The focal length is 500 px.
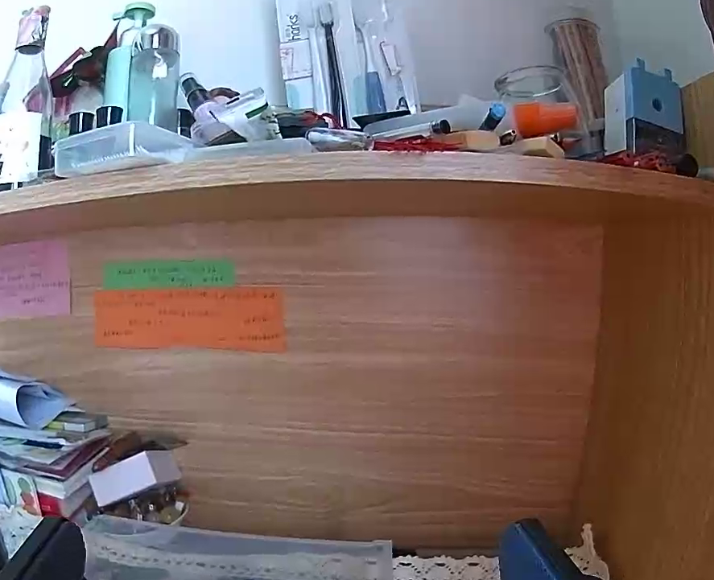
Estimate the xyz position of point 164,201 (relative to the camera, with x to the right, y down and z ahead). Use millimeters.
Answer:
(-118, -59, 295)

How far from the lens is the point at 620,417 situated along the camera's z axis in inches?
15.45

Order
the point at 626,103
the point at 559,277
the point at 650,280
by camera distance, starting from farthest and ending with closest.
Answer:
the point at 559,277
the point at 650,280
the point at 626,103

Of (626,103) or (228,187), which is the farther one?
(626,103)

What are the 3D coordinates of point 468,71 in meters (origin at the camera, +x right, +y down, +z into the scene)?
(0.116, -0.225, 0.465)

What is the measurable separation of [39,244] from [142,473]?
27.8cm

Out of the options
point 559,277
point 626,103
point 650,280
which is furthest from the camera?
point 559,277

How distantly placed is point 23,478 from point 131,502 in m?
0.112

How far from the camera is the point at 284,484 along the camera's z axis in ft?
1.572

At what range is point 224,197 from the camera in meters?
0.303

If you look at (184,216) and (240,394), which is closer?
(184,216)

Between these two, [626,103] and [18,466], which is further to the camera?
[18,466]

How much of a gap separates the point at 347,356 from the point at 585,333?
9.40 inches

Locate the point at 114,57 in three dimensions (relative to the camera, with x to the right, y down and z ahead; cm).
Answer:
(-21.0, -22.7, 38.6)

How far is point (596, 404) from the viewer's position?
44.6 centimetres

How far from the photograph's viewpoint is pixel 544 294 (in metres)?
0.458

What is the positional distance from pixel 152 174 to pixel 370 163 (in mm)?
115

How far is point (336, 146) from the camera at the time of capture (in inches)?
10.15

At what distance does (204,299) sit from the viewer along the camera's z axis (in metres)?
0.470

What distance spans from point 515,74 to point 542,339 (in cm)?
24.6

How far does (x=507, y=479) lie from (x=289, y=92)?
0.430 meters

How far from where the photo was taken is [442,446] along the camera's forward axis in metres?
0.472

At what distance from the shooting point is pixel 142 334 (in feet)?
1.559
